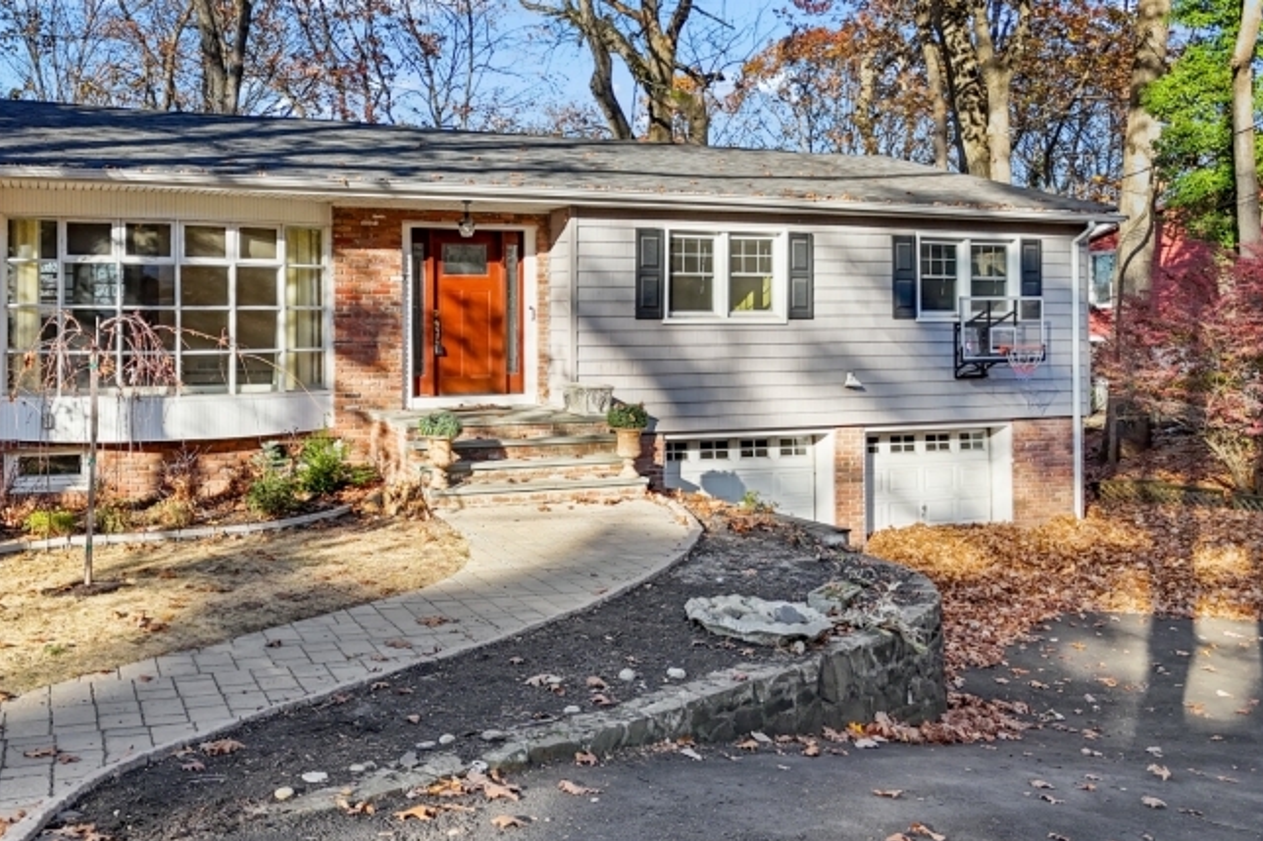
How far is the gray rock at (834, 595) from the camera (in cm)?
724.4
